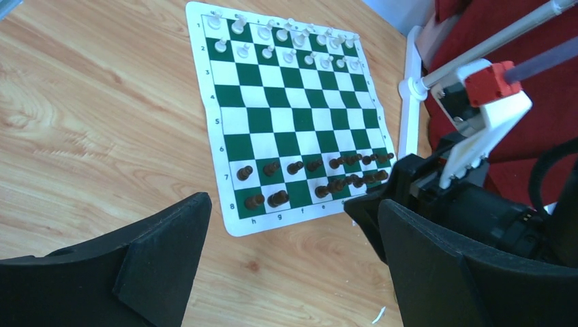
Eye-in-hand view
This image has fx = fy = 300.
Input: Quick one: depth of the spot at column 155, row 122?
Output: 34 centimeters.
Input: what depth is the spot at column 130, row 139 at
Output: 33 centimeters.
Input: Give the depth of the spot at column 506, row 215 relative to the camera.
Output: 19 centimeters.
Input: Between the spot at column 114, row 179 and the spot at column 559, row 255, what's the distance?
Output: 36 centimeters.
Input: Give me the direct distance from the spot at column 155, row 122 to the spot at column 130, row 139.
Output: 3 centimeters.
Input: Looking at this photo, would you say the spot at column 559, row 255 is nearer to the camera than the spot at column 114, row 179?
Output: Yes.
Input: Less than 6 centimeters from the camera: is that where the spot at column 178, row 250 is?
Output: No.
